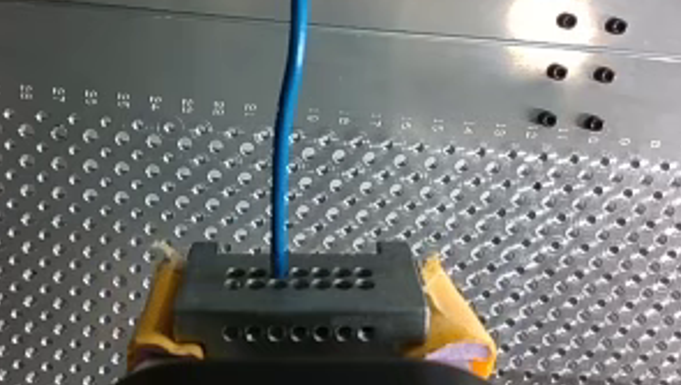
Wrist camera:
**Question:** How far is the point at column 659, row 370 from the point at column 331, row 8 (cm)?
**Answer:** Roughly 34.7 cm.

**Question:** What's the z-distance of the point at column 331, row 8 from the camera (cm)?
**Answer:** Roughly 42.0 cm.

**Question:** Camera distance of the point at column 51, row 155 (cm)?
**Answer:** Roughly 43.4 cm.

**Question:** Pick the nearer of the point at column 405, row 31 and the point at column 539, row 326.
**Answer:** The point at column 405, row 31.

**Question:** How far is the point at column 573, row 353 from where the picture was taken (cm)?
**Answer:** Roughly 50.9 cm.

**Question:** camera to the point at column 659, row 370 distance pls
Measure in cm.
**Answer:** Roughly 51.9 cm.

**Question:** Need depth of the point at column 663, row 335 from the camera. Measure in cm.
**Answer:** Roughly 51.0 cm.

